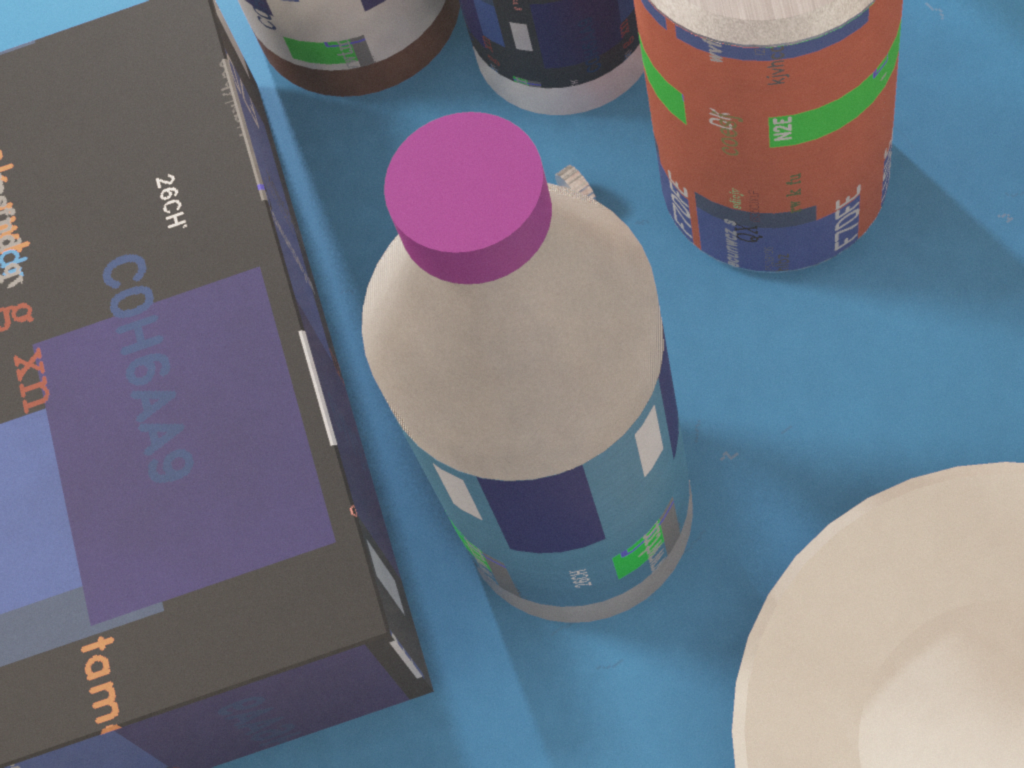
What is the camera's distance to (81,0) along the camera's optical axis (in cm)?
60.0

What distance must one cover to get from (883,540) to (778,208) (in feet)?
0.301

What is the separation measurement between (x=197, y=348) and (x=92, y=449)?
0.038 metres

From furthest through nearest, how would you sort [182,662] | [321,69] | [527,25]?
[321,69], [527,25], [182,662]

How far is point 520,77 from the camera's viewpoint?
0.540 metres

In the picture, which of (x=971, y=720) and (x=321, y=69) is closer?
(x=971, y=720)

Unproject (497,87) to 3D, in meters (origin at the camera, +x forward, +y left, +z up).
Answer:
(0.557, 0.004, 0.091)

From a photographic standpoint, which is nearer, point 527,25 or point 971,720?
point 971,720

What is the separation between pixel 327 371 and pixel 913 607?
16.8 centimetres

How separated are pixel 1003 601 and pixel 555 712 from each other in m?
0.120

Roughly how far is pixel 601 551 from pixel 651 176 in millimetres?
144

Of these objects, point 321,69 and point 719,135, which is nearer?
point 719,135

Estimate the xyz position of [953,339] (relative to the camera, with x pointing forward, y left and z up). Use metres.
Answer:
(0.506, -0.123, 0.012)

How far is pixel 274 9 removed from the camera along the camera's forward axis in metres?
0.532

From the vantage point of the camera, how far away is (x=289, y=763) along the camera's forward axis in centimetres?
48.5

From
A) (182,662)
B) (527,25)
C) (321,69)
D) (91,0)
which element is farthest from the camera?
(91,0)

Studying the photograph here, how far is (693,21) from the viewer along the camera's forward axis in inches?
16.48

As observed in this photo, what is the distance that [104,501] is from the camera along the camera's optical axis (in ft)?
1.516

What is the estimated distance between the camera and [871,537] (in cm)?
46.7

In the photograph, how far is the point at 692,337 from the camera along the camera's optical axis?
0.518 metres

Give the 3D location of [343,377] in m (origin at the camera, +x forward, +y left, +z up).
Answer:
(0.529, 0.049, 0.002)

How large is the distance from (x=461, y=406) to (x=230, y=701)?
0.120 meters

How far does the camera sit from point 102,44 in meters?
0.521
